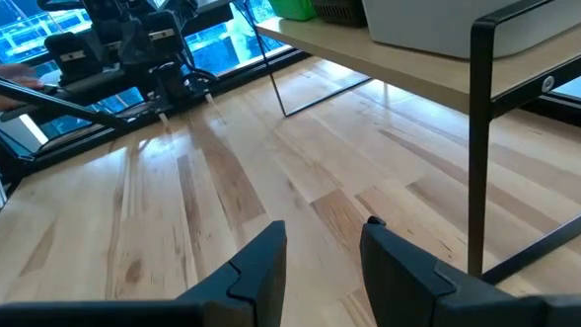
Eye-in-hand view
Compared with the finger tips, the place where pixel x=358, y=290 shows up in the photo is lower.
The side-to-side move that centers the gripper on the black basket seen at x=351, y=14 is 4 cm to the right.
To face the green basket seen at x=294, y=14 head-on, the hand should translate 1 cm to the left and 11 cm up.
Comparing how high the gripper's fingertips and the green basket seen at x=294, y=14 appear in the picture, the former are lower.
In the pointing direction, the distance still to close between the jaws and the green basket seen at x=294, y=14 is 35 cm.
